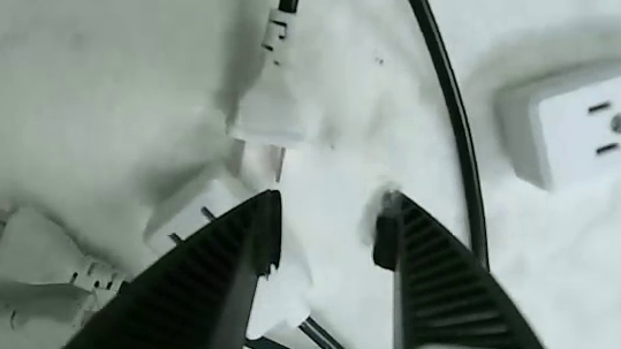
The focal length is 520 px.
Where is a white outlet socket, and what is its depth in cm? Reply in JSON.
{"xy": [582, 126], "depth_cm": 14.3}
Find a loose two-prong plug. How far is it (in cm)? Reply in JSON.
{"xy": [35, 248], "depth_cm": 15.7}
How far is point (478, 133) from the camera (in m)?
0.165
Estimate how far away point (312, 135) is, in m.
0.164
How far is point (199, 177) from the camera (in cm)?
15.4
